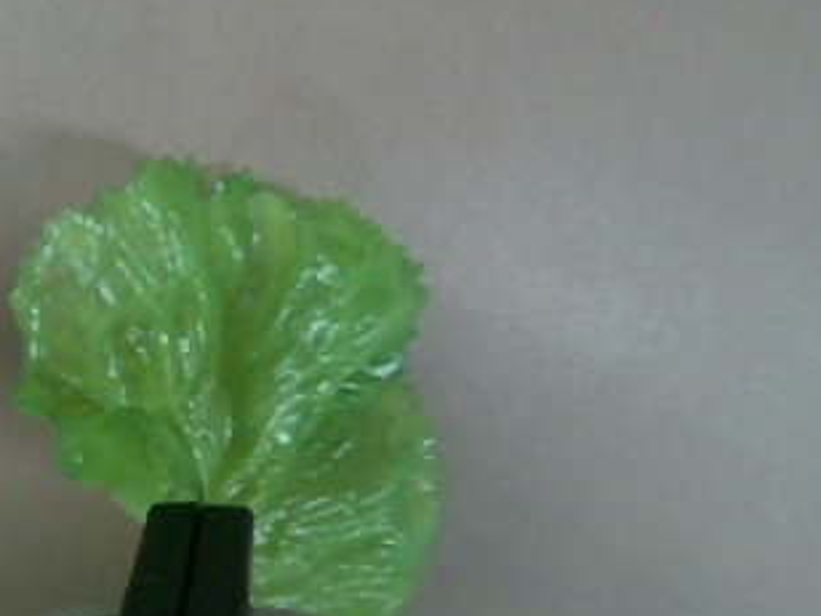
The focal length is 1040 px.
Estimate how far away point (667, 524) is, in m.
0.27
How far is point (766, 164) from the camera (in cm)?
26.0
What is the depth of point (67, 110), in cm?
21.4
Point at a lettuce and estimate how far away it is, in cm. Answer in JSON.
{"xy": [214, 329], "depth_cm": 16.4}
